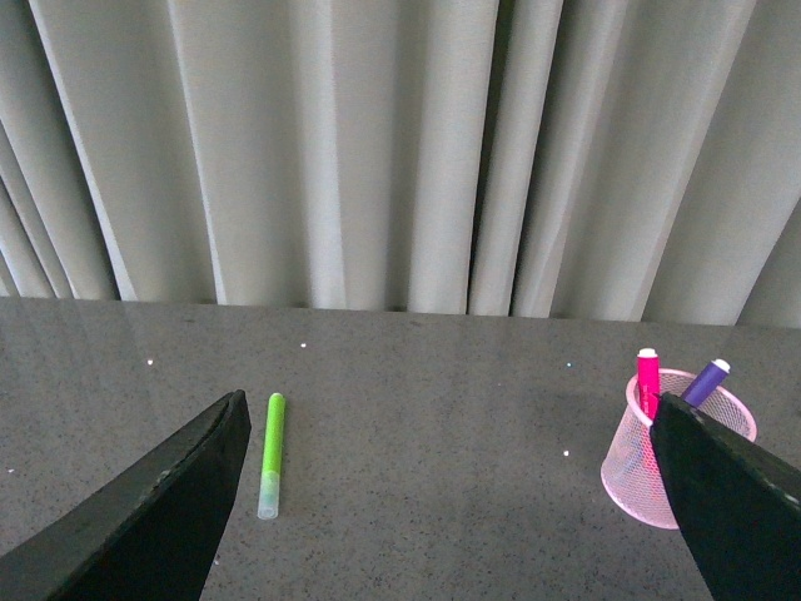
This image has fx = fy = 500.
(1) I need to center on the purple pen seen at (707, 381). Shift left or right?
Solution: Right.
(2) I need to center on the pink pen seen at (646, 357). Shift left or right?
Solution: Right.
(3) tcp to the purple pen seen at (707, 381) along the approach axis, how far
Measure in centimeters. Round it.
Solution: 22 centimetres.
(4) Along the approach axis only, how far from the fingertips to the pink pen seen at (646, 357)? Measure in centimeters. Round it.
Solution: 22 centimetres.
